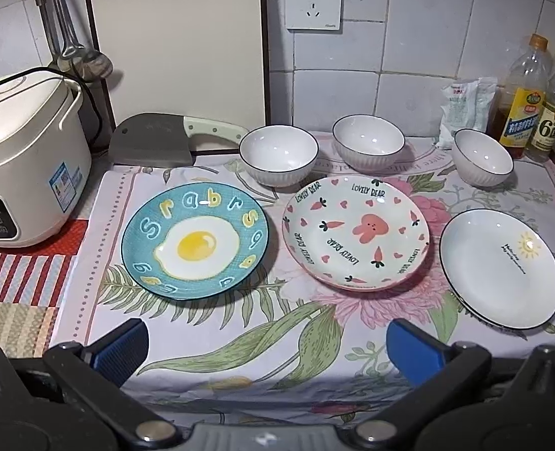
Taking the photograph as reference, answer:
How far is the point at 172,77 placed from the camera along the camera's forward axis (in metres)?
0.549

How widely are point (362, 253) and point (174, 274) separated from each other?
0.246 metres

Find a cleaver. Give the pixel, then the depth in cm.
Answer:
[160,137], 59.6 cm

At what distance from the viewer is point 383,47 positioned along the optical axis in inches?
22.11

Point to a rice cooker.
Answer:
(8, 165)

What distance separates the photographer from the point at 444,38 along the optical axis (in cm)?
53.9

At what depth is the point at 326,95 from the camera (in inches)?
24.91

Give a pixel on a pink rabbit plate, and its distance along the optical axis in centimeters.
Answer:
(356, 232), 51.3 centimeters

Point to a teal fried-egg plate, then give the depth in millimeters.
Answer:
(196,246), 500 millimeters

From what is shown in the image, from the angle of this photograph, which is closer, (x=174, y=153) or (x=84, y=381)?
(x=84, y=381)

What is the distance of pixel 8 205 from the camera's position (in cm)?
41.7

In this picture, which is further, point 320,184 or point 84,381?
point 320,184

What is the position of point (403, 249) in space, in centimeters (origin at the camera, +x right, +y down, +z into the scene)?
(17.0, 3.2, 48.9)

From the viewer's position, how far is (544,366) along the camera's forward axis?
0.075 m

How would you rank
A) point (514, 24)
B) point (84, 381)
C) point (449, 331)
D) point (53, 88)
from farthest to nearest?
1. point (514, 24)
2. point (53, 88)
3. point (449, 331)
4. point (84, 381)

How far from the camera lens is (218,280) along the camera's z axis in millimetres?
461

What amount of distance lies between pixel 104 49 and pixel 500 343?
709 mm

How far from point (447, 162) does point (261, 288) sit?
1.374ft

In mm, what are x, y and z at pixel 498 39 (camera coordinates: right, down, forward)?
(398, -333, 527)

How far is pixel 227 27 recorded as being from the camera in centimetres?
50.1

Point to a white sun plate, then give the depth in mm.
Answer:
(500, 269), 465 mm

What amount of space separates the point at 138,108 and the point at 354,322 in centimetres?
47.2
